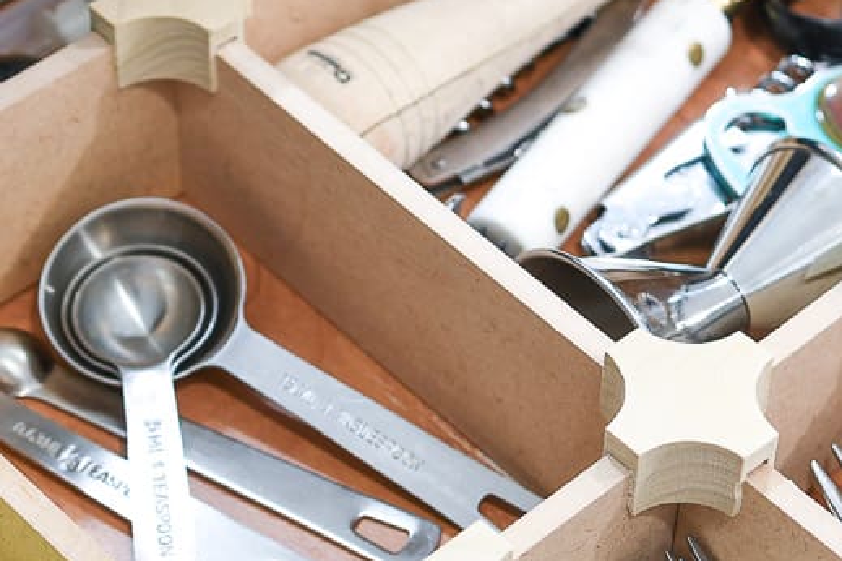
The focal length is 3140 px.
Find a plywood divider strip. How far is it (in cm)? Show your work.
Location: (396, 271)
Opposite edges: (189, 96), (597, 453)
Apparent size = sqrt((597 - 189)^2 + (453 - 96)^2) = 542 px
Actual size ≈ 13.2 cm
Depth = focal length * actual size / apparent size = 3140 * 13.2 / 542 = 76.5 cm
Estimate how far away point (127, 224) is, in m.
0.785
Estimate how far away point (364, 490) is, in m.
0.760
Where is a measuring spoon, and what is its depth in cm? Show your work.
Location: (287, 368)
Opposite edges: (88, 218), (526, 509)
Apparent size = sqrt((526 - 88)^2 + (509 - 218)^2) = 526 px
Actual size ≈ 12.8 cm
Depth = focal length * actual size / apparent size = 3140 * 12.8 / 526 = 76.4 cm
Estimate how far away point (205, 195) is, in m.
0.810
